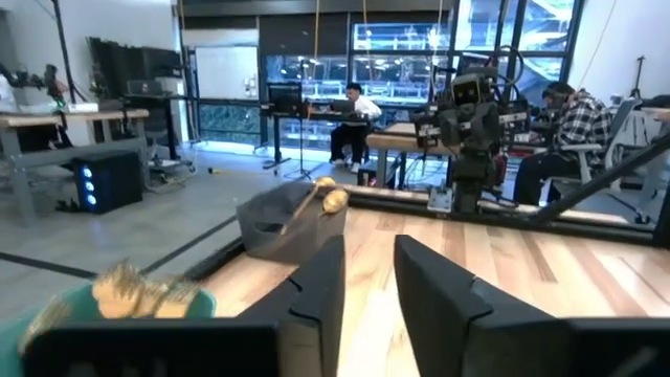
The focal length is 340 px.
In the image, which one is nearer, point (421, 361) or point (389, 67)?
point (421, 361)

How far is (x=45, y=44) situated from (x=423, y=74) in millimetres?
4129

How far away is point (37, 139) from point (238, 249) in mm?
3227

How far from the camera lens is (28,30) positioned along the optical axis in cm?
341.0

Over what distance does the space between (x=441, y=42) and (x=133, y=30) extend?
3744mm

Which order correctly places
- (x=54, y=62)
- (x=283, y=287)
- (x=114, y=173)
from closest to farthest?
(x=283, y=287), (x=114, y=173), (x=54, y=62)

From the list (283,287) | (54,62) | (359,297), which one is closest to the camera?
(283,287)

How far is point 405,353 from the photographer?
0.36 metres

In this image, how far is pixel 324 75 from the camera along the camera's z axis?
453.0 cm

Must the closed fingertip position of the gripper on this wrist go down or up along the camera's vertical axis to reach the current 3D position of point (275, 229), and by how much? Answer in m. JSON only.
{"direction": "down", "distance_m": 0.040}

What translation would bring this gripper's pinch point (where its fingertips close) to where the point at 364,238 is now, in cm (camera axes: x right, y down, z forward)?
(4.0, 6.9, 53.2)

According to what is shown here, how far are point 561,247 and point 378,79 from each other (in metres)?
4.06

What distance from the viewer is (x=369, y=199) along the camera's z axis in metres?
0.82

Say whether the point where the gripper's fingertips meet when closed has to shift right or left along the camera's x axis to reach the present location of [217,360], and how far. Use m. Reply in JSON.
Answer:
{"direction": "left", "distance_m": 0.023}

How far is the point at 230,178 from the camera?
4.17 metres

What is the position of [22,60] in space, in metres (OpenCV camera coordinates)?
(-3.239, -1.349, 3.453)

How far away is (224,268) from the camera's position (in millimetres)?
521

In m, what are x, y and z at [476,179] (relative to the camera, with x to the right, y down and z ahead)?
(0.293, -0.026, 0.715)

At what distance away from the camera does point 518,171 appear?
2489 millimetres

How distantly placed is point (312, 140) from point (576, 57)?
320.6 centimetres

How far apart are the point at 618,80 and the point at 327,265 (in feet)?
15.67

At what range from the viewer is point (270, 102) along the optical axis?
435.6cm

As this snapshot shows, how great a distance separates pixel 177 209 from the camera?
3.12 m

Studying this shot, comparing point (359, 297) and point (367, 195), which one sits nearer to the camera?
point (359, 297)

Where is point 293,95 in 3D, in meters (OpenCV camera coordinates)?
(-0.558, -1.202, 4.255)

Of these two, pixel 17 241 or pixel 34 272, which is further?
pixel 17 241

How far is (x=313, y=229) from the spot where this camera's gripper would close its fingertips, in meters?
0.42
